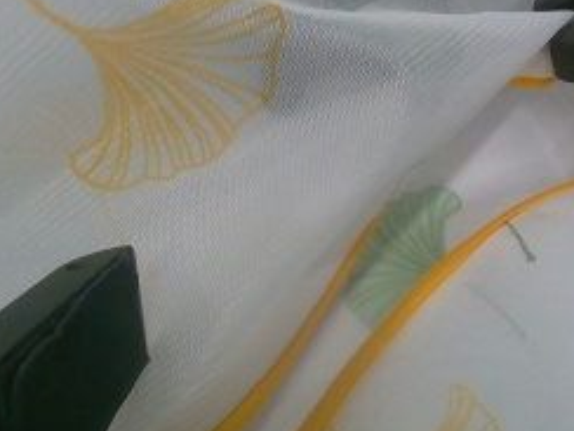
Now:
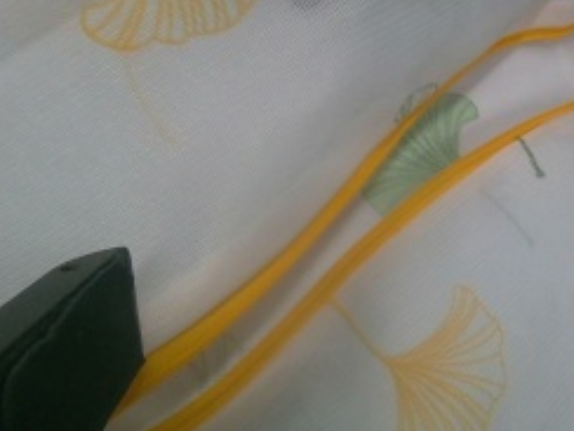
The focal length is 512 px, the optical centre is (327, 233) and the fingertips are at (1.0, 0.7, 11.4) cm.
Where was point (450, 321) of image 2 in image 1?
[448, 424]
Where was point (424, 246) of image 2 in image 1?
[417, 350]
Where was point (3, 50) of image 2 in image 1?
out of view
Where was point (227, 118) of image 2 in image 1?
[214, 250]
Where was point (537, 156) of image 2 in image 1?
[526, 240]
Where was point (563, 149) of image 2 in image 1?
[552, 230]
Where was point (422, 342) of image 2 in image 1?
out of view
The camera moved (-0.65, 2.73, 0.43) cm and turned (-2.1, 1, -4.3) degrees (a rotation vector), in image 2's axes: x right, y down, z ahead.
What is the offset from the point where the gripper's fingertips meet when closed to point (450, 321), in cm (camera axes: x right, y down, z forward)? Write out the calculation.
Same point in image 1: (448, 424)
Lens distortion: small
Without the rotation = (448, 424) rotated by (2.1, -1, 4.3) degrees = (423, 410)
Disparity in y = 410 − 321 = 89 px
Pixels from centre = 410 − 233 = 177 px
Depth = (focal length × move down − pixels from centre × move ahead) ÷ disparity = (512 × 2.73 − 177 × 0.43) ÷ 89 = (1397.76 − 76.11) ÷ 89 = 1321.65 ÷ 89 = 14.9 cm
Right of the camera = (x − centre x) × depth ÷ focal length = (450 − 327) × 14.9 ÷ 512 = 3.6 cm
Down from the camera = (y − centre y) × depth ÷ focal length = (321 − 233) × 14.9 ÷ 512 = 2.6 cm
Offset = (right, down, depth) − fingertips = (3.6, 2.6, 14.9) − (1.0, 0.7, 11.4) = (2.6, 1.9, 3.5) cm
Between the fingers? no
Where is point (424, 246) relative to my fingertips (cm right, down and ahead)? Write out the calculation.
Same point in image 1: (417, 350)
Lens distortion: small
Without the rotation = (417, 350) rotated by (2.1, -1, 4.3) degrees = (399, 336)
Disparity in y = 336 − 246 = 90 px
Pixels from centre = 336 − 233 = 103 px
Depth = (focal length × move down − pixels from centre × move ahead) ÷ disparity = (512 × 2.73 − 103 × 0.43) ÷ 90 = (1397.76 − 44.29) ÷ 90 = 1353.47 ÷ 90 = 15.0 cm
Right of the camera = (x − centre x) × depth ÷ focal length = (424 − 327) × 15.0 ÷ 512 = 2.8 cm
Down from the camera = (y − centre y) × depth ÷ focal length = (246 − 233) × 15.0 ÷ 512 = 0.4 cm
Offset = (right, down, depth) − fingertips = (2.8, 0.4, 15.0) − (1.0, 0.7, 11.4) = (1.8, -0.3, 3.6) cm
Between the fingers? no
